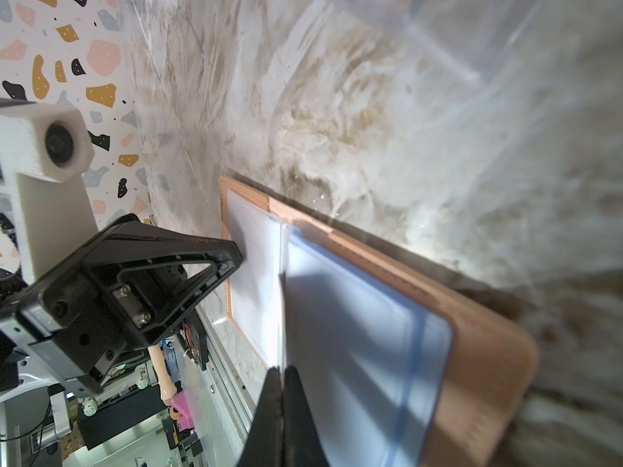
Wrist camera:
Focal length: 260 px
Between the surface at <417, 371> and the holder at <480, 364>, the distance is 0.6in.
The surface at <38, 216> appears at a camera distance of 4.6in.
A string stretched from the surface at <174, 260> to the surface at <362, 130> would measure 4.7in.
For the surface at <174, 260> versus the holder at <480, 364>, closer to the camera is the holder at <480, 364>.
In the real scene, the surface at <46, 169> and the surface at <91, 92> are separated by 20.7in, point to point.
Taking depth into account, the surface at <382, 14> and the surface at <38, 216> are 6.6in apart.
